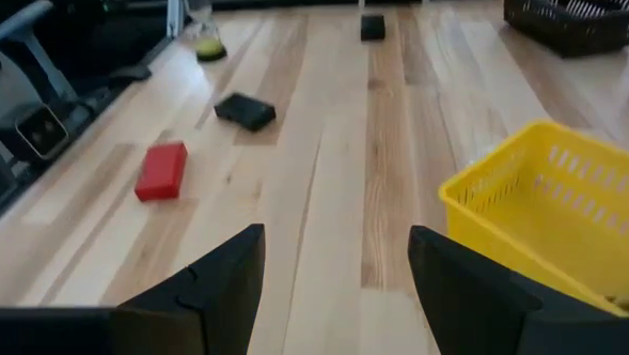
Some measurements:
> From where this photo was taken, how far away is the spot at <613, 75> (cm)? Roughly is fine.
The depth is 39 centimeters.
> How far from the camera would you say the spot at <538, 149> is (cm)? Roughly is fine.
Close to 25 centimeters.
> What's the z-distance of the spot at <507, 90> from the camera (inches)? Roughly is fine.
I'd estimate 15 inches.
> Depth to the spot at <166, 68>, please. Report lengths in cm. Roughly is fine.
Its depth is about 49 centimeters.
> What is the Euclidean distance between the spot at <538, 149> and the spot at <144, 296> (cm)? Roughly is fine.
27 centimeters
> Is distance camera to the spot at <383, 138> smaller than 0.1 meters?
No.
